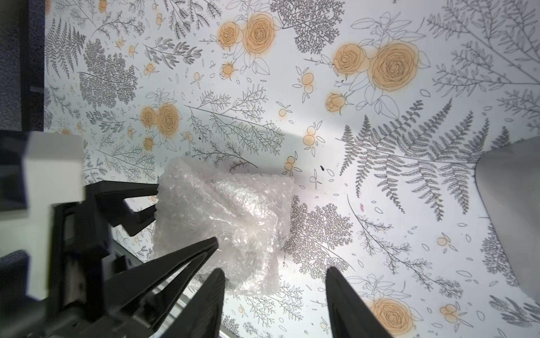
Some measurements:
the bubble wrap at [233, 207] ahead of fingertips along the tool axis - 9 centimeters.
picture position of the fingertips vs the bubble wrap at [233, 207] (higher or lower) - Lower.
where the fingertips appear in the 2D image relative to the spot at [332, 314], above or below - Above.
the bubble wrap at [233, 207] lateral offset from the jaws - 4 centimeters left.
